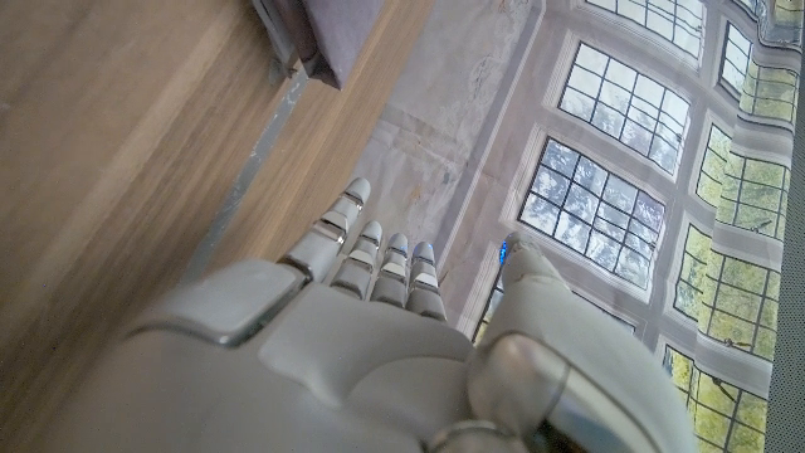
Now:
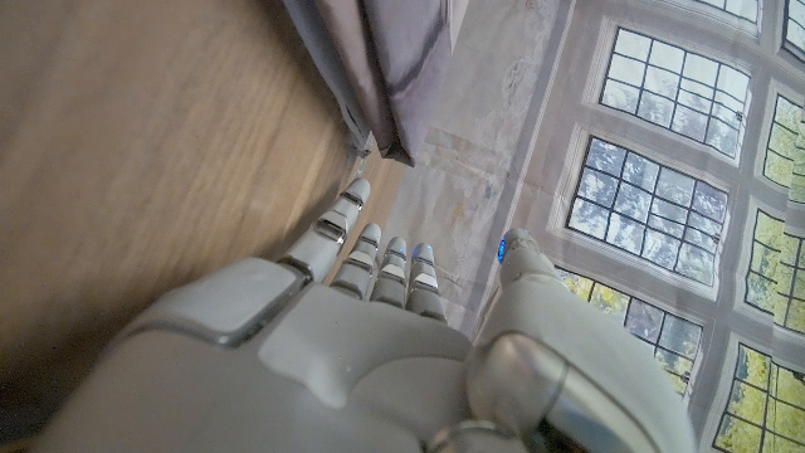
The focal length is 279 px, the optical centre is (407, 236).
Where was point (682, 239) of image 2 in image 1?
[622, 243]
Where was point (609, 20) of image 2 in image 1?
[572, 34]
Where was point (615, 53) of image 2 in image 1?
[576, 64]
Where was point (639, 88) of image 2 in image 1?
[595, 99]
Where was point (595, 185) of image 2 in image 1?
[548, 183]
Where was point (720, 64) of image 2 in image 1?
[665, 89]
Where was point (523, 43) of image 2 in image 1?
[493, 42]
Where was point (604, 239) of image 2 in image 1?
[552, 235]
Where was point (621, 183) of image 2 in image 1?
[573, 184]
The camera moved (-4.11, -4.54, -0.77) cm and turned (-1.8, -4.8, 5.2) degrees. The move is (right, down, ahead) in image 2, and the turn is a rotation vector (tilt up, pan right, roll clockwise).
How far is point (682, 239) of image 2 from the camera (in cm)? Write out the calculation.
In image 1: (622, 243)
Lens distortion: small
With the camera's turn undone = (622, 243) rotated by (1.8, 4.8, -5.2) degrees = (661, 212)
Disparity in y = 212 - 239 = -27 px
Pixels from centre = 212 - 236 = -24 px
Depth = (focal length * move down - pixels from centre * move ahead) / disparity = (279 * (-4.54) - (-24) * (-0.77)) / (-27) = (-1266.66 - 18.48) / (-27) = -1285.14 / (-27) = 47.6 cm
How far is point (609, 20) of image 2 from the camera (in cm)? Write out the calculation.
In image 1: (572, 34)
Lens distortion: small, but non-square pixels can throw off triangulation
Estimated depth: about 53.2 cm
